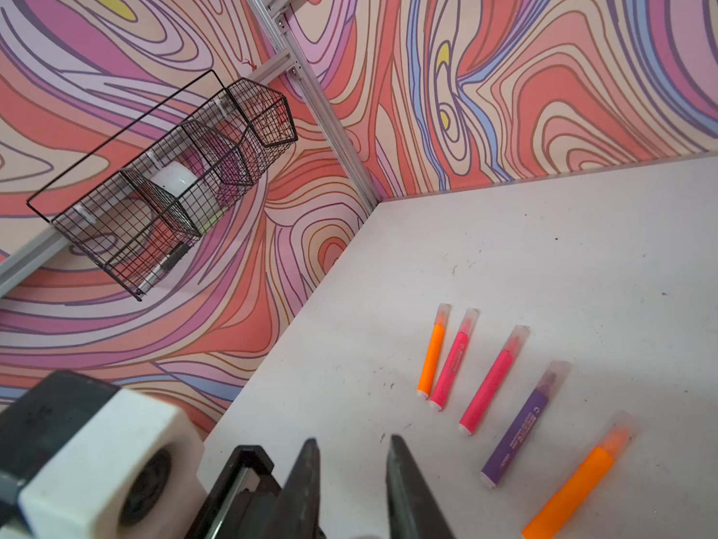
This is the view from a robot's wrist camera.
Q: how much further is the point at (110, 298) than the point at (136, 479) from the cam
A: It's 44.0 cm farther away.
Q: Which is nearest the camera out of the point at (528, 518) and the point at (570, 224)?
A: That would be the point at (528, 518).
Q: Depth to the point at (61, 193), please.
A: Approximately 47.0 cm.
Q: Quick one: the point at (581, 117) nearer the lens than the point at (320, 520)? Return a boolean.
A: false
